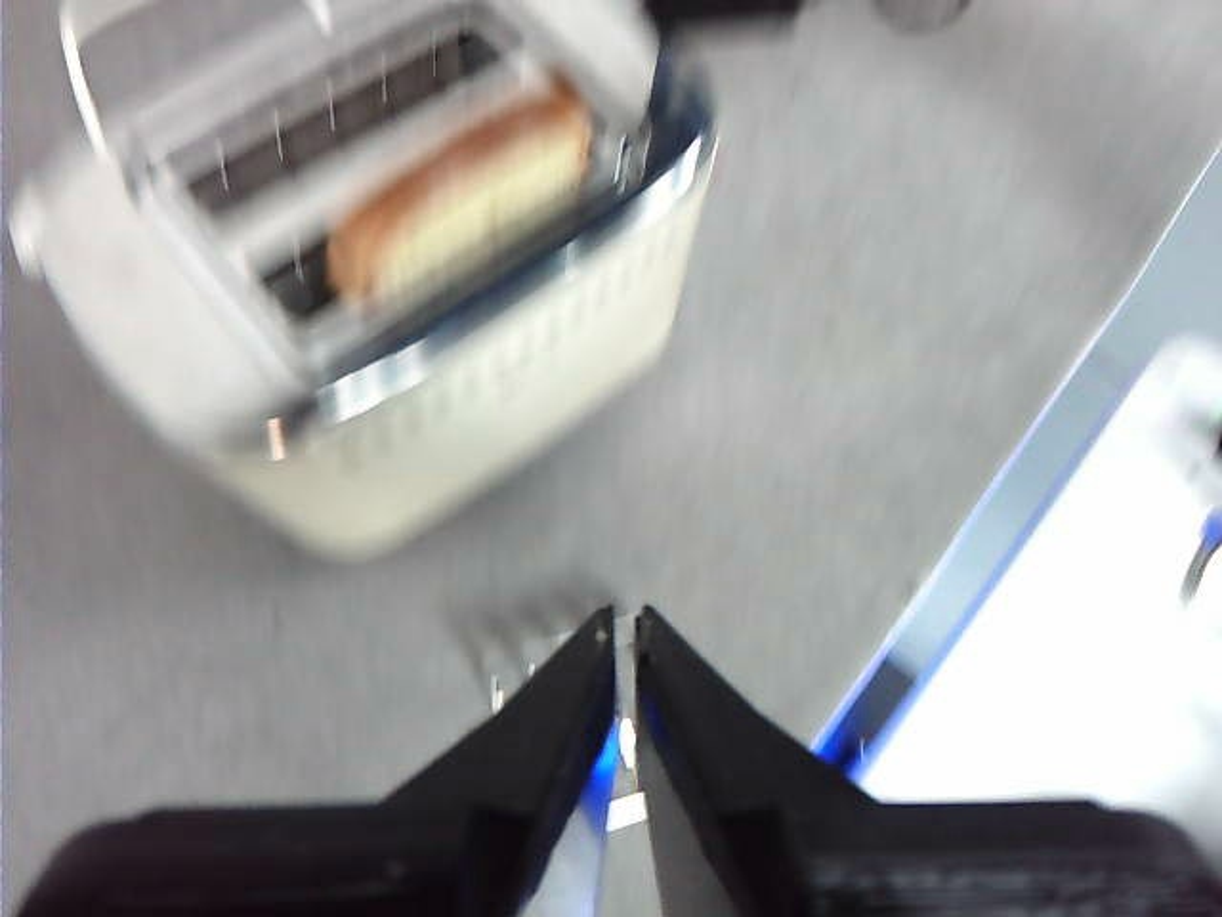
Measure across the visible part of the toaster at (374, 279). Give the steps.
Physical span ≈ 25.5 cm
Edges: (46, 279), (682, 279)
Apparent span = 682 − 46 = 636 px
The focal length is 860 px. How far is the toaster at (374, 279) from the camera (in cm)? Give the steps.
Distance from the camera = focal length × physical span ÷ apparent span = 860 × 25.5 ÷ 636 = 34.5 cm
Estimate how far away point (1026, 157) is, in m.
0.580
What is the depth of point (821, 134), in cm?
57.6
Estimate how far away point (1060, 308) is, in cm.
54.2
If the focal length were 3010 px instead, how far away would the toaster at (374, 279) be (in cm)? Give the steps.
Distance from the camera = focal length × physical span ÷ apparent span = 3010 × 25.5 ÷ 636 = 120.7 cm
